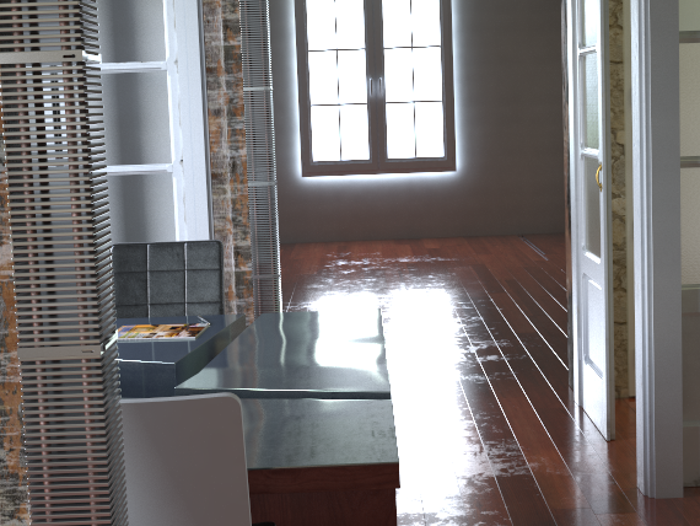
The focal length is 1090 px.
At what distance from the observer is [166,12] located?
452 cm

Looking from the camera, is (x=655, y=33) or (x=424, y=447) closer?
(x=655, y=33)

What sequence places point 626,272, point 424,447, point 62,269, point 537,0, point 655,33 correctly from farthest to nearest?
point 537,0 → point 626,272 → point 424,447 → point 655,33 → point 62,269

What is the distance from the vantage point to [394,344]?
6383mm

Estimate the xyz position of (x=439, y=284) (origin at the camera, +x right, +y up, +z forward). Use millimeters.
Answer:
(687, -164, 8384)

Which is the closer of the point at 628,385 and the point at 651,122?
the point at 651,122

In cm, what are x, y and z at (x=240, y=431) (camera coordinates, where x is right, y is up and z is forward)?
(-19, -29, 192)

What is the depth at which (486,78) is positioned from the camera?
36.1 ft

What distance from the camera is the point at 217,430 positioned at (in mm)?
1913

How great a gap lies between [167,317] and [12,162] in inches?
99.5

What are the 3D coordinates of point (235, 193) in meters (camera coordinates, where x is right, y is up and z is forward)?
(-0.49, 0.30, 4.62)

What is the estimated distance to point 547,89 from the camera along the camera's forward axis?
11.0 meters

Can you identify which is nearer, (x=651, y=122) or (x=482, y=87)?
(x=651, y=122)

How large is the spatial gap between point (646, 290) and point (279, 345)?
1282 mm

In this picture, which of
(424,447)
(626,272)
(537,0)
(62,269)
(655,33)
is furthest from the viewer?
(537,0)

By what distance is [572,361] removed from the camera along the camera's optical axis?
520 cm

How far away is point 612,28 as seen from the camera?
15.9ft

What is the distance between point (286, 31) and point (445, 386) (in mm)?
6384

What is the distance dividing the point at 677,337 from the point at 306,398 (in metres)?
1.50

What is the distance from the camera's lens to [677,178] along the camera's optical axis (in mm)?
3656

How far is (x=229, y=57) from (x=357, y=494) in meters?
2.34

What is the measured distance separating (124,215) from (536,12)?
699 centimetres

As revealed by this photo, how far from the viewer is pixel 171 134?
4.60 m
